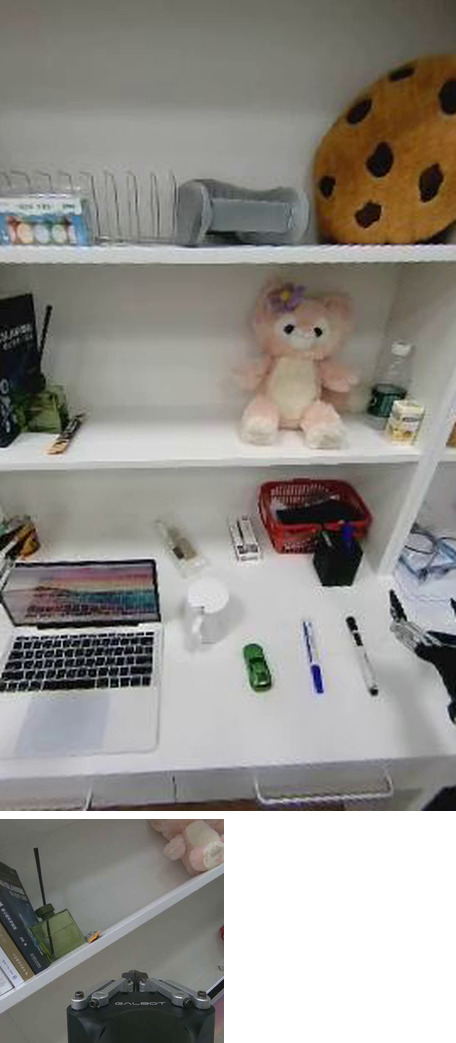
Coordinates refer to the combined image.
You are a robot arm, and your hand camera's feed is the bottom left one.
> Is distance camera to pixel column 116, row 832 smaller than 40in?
yes
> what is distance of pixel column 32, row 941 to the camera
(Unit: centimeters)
34cm
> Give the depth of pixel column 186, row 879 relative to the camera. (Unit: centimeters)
66cm
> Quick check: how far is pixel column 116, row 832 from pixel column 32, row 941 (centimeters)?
45cm
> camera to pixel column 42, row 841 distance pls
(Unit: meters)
0.53m
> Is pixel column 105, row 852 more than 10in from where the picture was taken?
yes
